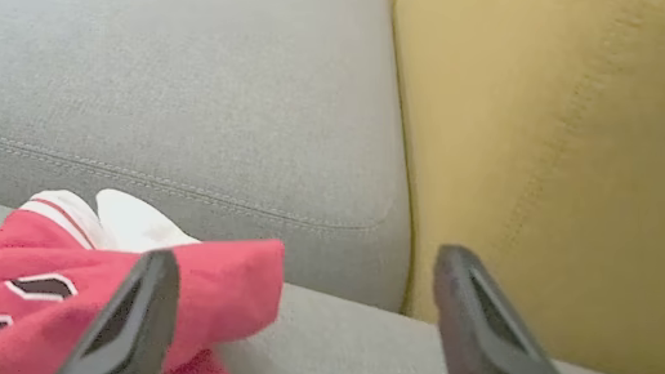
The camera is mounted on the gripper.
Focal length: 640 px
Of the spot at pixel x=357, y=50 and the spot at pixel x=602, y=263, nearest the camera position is the spot at pixel x=602, y=263.
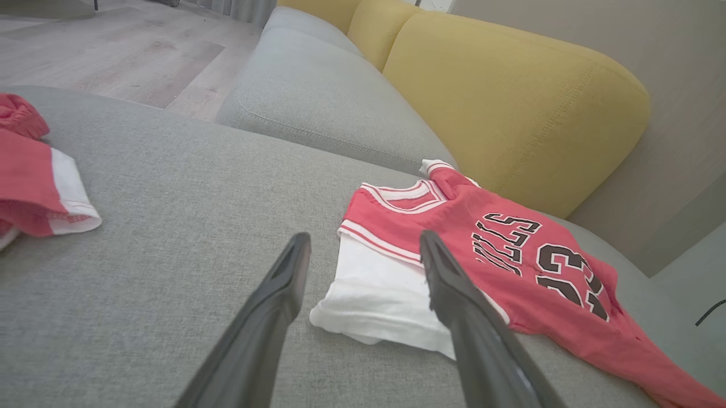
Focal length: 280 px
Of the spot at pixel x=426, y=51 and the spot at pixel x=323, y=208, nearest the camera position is the spot at pixel x=323, y=208.
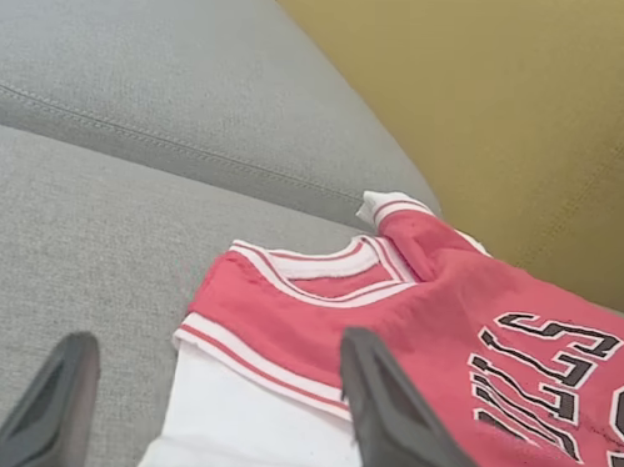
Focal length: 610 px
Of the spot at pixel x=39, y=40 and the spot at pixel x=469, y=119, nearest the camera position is the spot at pixel x=39, y=40.
